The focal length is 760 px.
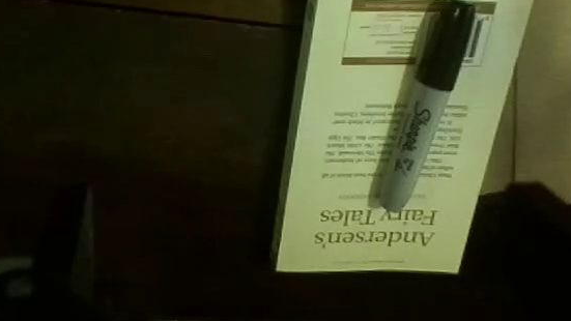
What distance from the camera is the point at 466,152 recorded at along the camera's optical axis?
1.642 ft

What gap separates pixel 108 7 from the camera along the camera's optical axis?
41.5 cm

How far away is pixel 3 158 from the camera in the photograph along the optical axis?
1.436ft

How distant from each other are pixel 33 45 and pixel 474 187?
291 millimetres

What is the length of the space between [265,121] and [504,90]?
0.472 feet

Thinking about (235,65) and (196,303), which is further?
(196,303)

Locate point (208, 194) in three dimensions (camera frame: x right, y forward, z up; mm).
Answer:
(-50, 492, -22)

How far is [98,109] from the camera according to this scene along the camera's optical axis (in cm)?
44.0

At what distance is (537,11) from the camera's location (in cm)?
48.9

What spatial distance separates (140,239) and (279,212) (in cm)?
9.2

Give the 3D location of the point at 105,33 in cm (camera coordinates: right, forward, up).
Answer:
(-10.2, 41.9, 7.2)

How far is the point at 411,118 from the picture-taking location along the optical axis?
467mm

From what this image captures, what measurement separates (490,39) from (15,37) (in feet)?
0.900

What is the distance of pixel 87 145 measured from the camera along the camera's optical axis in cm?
44.9

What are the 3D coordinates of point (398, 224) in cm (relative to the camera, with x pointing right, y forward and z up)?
(7.1, 51.5, -4.1)

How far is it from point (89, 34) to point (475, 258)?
0.325 meters

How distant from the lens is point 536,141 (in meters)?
0.538

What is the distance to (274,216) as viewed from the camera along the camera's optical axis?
0.514 m

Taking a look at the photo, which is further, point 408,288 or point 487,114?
point 408,288

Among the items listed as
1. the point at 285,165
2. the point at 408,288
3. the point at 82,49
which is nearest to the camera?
the point at 82,49

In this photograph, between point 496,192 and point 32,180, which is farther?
point 496,192

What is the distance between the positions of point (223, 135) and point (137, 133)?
0.177 ft

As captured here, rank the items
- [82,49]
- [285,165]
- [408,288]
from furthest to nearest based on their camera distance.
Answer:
[408,288] → [285,165] → [82,49]
